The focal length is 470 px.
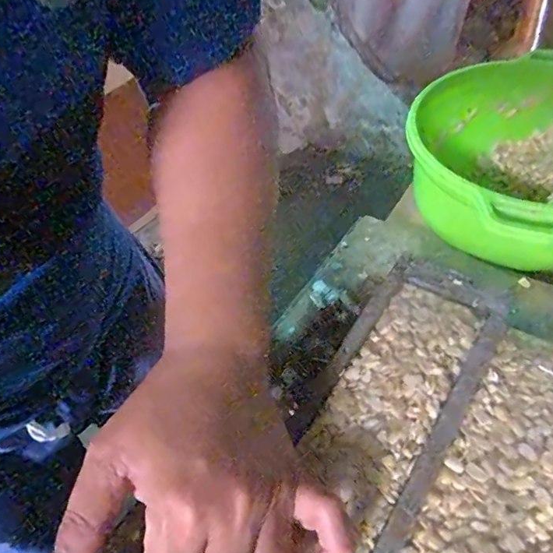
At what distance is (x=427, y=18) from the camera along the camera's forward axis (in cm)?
149.4

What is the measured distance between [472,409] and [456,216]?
0.565 ft

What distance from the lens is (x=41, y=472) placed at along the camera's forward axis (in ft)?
1.57

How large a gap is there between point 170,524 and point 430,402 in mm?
165

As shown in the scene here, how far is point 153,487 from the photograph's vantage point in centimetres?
19.3

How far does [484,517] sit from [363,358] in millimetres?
113

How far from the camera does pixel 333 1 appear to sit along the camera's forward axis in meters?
1.65

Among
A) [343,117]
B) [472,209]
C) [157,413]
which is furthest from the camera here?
[343,117]

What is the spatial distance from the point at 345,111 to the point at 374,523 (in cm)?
195.1

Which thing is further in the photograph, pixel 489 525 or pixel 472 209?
pixel 472 209

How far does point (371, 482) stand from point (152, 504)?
0.385ft

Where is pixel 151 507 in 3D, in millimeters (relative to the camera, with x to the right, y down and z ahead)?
(-53, 98, 191)

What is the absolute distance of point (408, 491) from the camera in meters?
0.24

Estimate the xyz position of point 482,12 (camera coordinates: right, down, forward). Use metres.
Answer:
(0.663, -0.835, 1.611)

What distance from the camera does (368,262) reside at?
1.327ft

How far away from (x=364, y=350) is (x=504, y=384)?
0.285 ft

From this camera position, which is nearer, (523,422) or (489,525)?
(489,525)

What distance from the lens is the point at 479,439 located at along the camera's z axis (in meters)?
0.26

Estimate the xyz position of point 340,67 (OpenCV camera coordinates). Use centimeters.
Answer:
(24.5, -77.2, 188.0)

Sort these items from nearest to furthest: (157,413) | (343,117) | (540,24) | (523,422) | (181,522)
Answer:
(181,522)
(157,413)
(523,422)
(540,24)
(343,117)

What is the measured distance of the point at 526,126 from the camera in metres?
0.50

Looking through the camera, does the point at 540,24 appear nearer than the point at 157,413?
No

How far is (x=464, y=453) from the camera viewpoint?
254 mm
